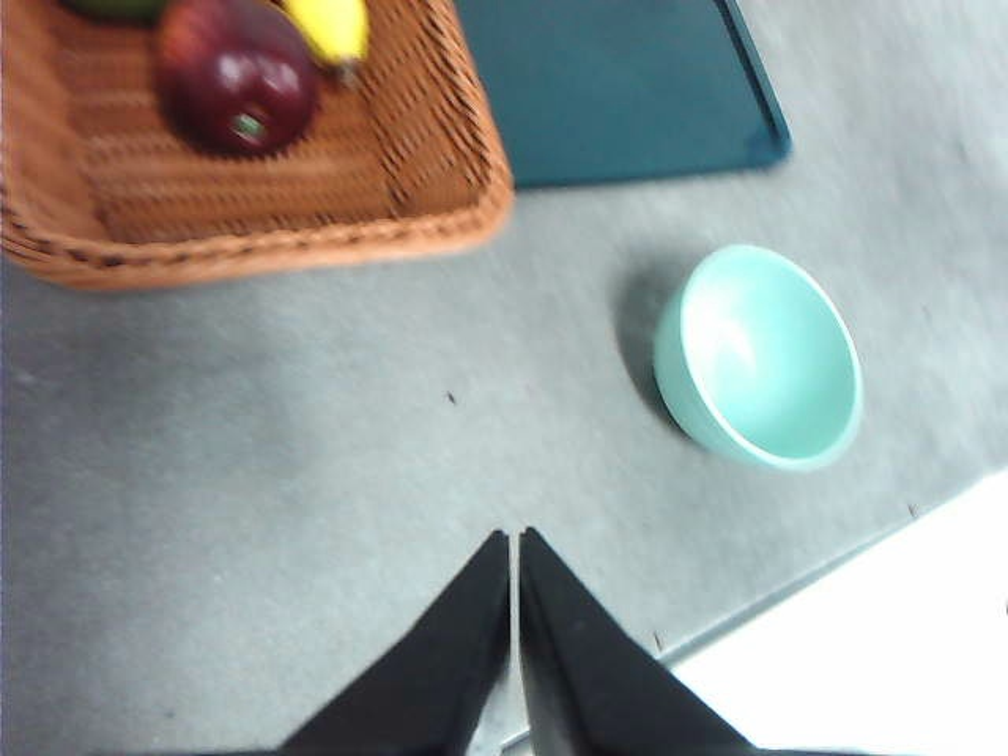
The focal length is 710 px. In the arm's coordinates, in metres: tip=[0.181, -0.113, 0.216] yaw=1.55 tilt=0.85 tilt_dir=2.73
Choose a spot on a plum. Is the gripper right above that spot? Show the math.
Plum: at (238, 93)
Going straight down, the gripper lands at: (323, 631)
Offset right in the picture ≈ -0.065 m
Offset up in the picture ≈ 0.191 m
Picture right, in the arm's axes = (cos(yaw), sin(yaw)) = (cos(1.55), sin(1.55)) = (0.021, 1.000)
Picture up, in the arm's axes = (-sin(yaw), cos(yaw)) = (-1.000, 0.021)
Move = offset right * picture right + offset up * picture up = -0.065 * (0.021, 1.000) + 0.191 * (-1.000, 0.021) = (-0.192, -0.061) m
Target = tip + move = (0.181, -0.113) + (-0.192, -0.061) = (-0.011, -0.174) m
Distance to move = sqrt((-0.192)^2 + (-0.061)^2) = 0.201 m
Lined up (within 0.02 m)? 0.201 >= 0.02, so no
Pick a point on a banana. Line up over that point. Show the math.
Banana: at (333, 24)
Going straight down, the gripper lands at: (323, 631)
Offset right in the picture ≈ -0.033 m
Offset up in the picture ≈ 0.250 m
Picture right, in the arm's axes = (cos(yaw), sin(yaw)) = (cos(1.55), sin(1.55)) = (0.021, 1.000)
Picture up, in the arm's axes = (-sin(yaw), cos(yaw)) = (-1.000, 0.021)
Move = offset right * picture right + offset up * picture up = -0.033 * (0.021, 1.000) + 0.250 * (-1.000, 0.021) = (-0.251, -0.028) m
Target = tip + move = (0.181, -0.113) + (-0.251, -0.028) = (-0.070, -0.141) m
Distance to move = sqrt((-0.251)^2 + (-0.028)^2) = 0.253 m
Lined up already (within 0.02 m)? 0.253 >= 0.02, so no
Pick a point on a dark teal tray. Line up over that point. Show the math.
Dark teal tray: at (630, 87)
Going straight down, the gripper lands at: (323, 631)
Offset right in the picture ≈ 0.156 m
Offset up in the picture ≈ 0.332 m
Picture right, in the arm's axes = (cos(yaw), sin(yaw)) = (cos(1.55), sin(1.55)) = (0.021, 1.000)
Picture up, in the arm's axes = (-sin(yaw), cos(yaw)) = (-1.000, 0.021)
Move = offset right * picture right + offset up * picture up = 0.156 * (0.021, 1.000) + 0.332 * (-1.000, 0.021) = (-0.329, 0.163) m
Target = tip + move = (0.181, -0.113) + (-0.329, 0.163) = (-0.148, 0.050) m
Distance to move = sqrt((-0.329)^2 + 0.163^2) = 0.367 m
Lined up already (within 0.02 m)? 0.367 >= 0.02, so no
